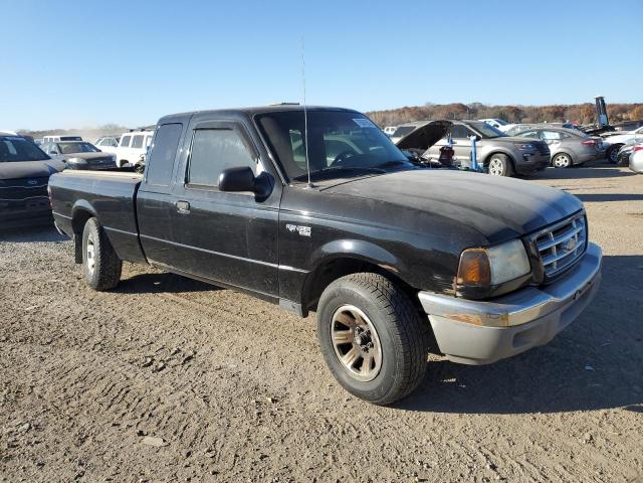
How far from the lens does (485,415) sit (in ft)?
10.3

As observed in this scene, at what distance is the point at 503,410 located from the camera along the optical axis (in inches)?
125

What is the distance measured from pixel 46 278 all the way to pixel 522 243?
577 cm

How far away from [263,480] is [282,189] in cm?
194

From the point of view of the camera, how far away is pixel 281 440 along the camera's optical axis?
2.94m

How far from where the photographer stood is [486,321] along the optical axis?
274 centimetres

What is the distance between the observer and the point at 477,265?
2760 mm

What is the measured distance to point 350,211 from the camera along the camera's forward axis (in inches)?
128

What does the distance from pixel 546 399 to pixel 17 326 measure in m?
4.59

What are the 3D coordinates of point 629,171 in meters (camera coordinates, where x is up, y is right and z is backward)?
(2.32, 10.22, -16.72)

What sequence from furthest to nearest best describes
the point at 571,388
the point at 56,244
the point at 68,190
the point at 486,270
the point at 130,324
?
1. the point at 56,244
2. the point at 68,190
3. the point at 130,324
4. the point at 571,388
5. the point at 486,270

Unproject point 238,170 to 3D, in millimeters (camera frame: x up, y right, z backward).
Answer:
(503, -588, -3574)

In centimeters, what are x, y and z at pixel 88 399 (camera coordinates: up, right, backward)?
(-108, -159, -345)

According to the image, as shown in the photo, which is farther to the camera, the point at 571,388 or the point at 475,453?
the point at 571,388

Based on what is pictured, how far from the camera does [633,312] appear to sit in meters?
4.52

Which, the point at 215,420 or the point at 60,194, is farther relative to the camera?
the point at 60,194

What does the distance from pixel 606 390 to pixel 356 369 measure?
1648mm

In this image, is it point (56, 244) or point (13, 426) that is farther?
point (56, 244)

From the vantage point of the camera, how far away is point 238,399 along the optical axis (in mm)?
3395

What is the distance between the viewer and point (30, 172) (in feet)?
29.9

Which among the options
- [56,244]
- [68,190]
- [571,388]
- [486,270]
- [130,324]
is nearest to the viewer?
[486,270]

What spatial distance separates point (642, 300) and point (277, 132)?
3777 millimetres

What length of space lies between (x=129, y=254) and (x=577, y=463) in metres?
4.41
